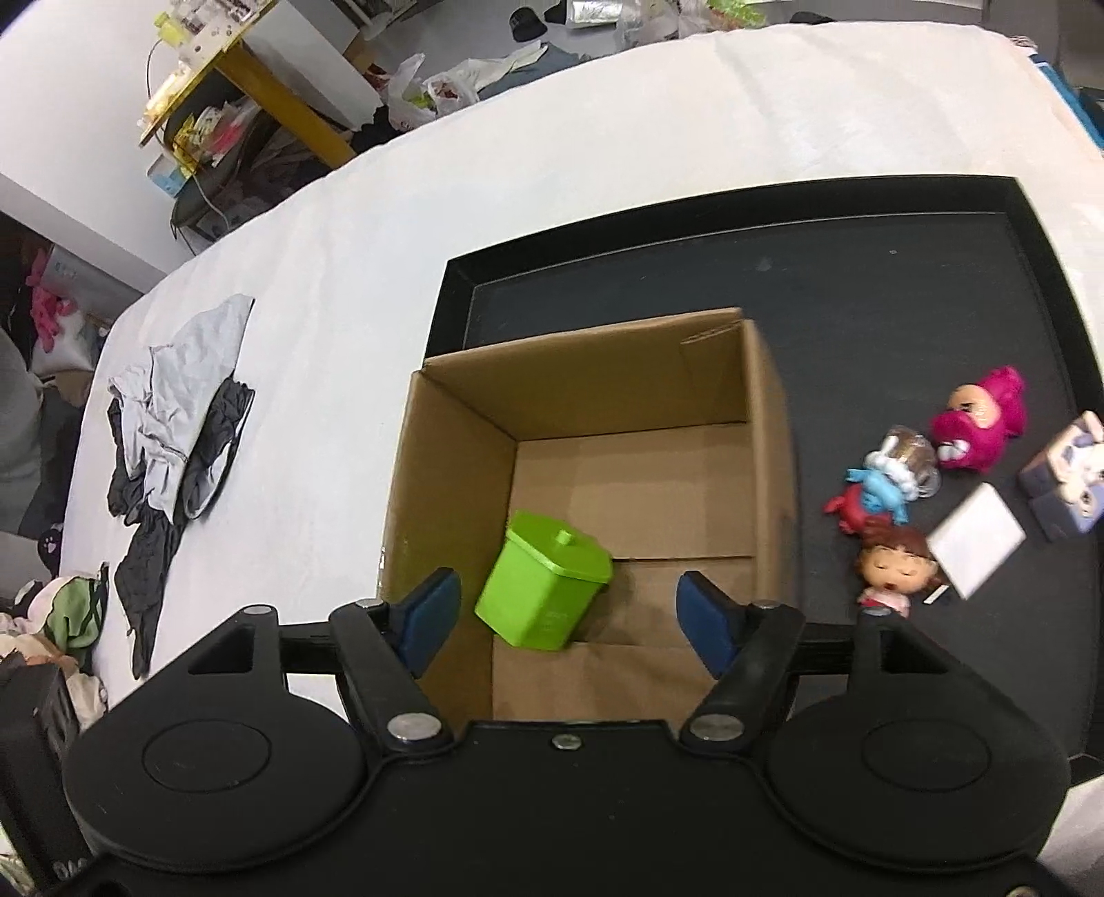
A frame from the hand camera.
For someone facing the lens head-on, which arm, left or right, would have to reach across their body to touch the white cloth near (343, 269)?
left

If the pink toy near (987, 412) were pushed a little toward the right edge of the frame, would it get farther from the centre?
yes

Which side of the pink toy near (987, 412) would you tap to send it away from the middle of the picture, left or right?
left

